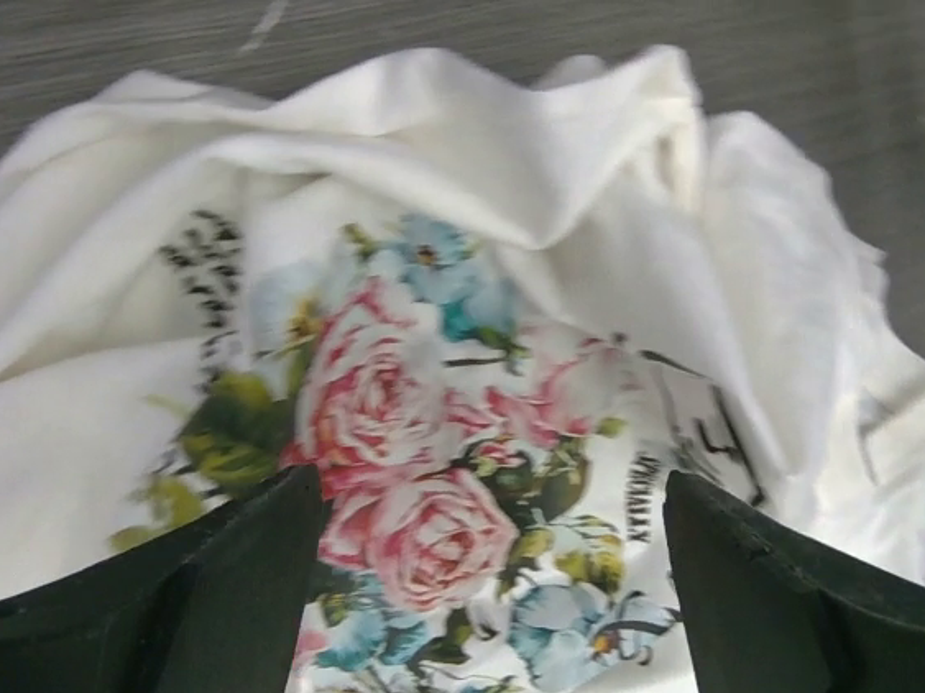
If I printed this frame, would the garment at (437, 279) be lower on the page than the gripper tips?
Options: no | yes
no
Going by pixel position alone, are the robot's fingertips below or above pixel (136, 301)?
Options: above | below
below
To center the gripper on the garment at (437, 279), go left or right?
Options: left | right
left
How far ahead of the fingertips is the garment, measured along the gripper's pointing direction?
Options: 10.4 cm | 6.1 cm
10.4 cm
